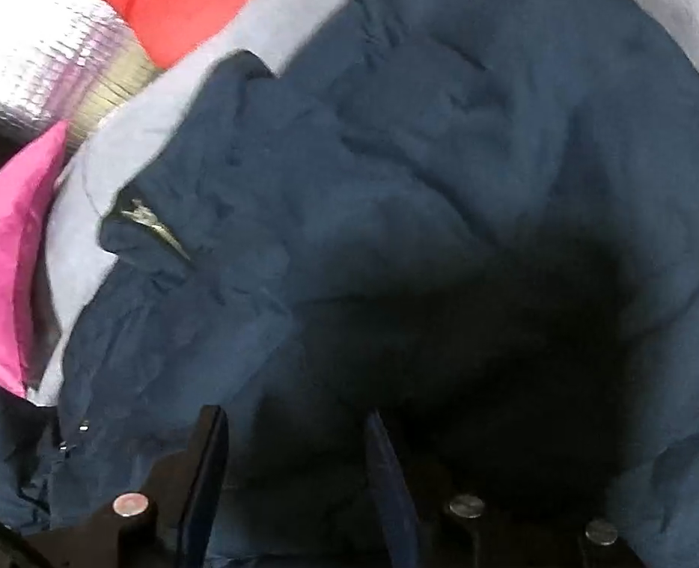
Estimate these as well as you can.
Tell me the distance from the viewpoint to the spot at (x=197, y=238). 10.5 in.
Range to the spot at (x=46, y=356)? 19.8 in.
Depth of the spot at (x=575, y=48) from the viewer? 4.4 in.
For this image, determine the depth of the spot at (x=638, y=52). 3.8 in.
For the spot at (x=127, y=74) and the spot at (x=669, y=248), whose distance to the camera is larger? The spot at (x=127, y=74).
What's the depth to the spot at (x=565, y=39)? 4.5 in.
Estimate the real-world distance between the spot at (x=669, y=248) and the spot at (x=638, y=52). 2.2 in.
